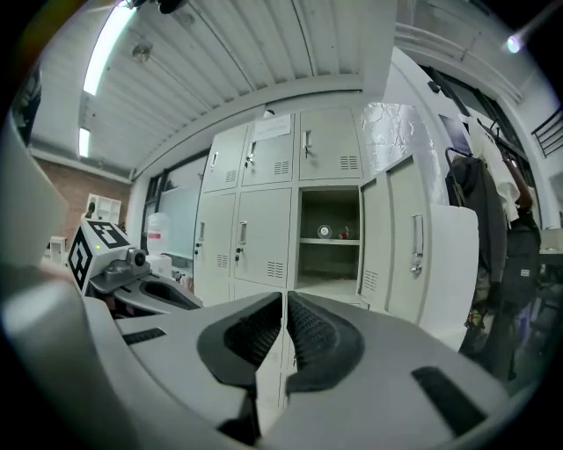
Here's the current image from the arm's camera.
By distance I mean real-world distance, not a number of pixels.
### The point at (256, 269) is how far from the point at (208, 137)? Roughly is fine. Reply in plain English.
Straight-line distance, the point at (208, 137) to the point at (256, 269): 219 cm.

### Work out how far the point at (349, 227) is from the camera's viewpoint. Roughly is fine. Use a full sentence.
The point at (349, 227) has a depth from the camera of 79 cm.

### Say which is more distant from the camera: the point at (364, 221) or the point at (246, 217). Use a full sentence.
Of the point at (364, 221) and the point at (246, 217), the one sitting further away is the point at (246, 217).

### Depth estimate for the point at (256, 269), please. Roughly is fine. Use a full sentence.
The camera is separated from the point at (256, 269) by 57 cm.

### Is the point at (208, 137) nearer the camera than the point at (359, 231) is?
No

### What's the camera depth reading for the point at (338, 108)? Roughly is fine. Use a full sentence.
As far as I can tell, the point at (338, 108) is 52 cm from the camera.

